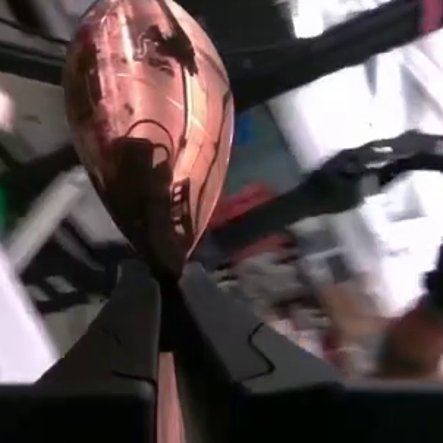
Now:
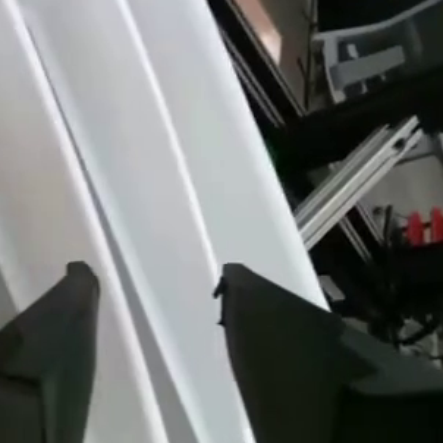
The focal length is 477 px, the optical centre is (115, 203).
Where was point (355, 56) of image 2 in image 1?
hidden
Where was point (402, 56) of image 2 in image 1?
hidden
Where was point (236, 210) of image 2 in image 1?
out of view
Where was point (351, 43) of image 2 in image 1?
hidden
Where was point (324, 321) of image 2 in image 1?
on the gripper
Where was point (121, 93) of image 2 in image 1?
out of view
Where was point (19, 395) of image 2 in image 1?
on the gripper
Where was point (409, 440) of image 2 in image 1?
on the gripper
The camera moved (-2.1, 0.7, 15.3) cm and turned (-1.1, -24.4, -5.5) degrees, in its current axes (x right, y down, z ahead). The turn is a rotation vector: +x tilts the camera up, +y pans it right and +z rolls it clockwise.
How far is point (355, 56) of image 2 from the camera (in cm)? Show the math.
Same point in image 1: hidden, so can't triangulate
Estimated depth ≈ 196.4 cm
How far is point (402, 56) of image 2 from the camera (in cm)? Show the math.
Same point in image 1: hidden, so can't triangulate
Estimated depth ≈ 187.7 cm
